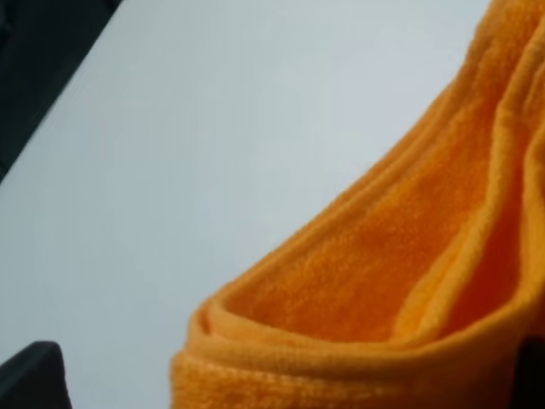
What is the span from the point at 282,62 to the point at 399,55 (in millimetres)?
61

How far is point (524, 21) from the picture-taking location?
0.12 m

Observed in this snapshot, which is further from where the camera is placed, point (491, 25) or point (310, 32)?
point (310, 32)

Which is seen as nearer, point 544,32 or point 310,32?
point 544,32

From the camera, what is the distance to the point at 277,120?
0.802ft

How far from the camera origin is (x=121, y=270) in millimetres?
294

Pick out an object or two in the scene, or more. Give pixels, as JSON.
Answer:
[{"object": "towel", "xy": [413, 293]}]

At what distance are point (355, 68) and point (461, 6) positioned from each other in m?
0.04

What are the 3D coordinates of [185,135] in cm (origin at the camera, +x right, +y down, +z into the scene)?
(-4.3, -3.4, 28.8)

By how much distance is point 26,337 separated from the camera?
34.5 centimetres

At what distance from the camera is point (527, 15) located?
0.12 m

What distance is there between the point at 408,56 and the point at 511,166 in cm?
10.1

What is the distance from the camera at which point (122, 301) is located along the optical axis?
286 millimetres

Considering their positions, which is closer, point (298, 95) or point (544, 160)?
point (544, 160)

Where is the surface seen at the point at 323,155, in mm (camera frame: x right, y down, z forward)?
(19, -19, 221)

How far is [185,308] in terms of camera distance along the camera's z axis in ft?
0.83

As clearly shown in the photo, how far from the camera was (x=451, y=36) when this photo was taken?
196 mm
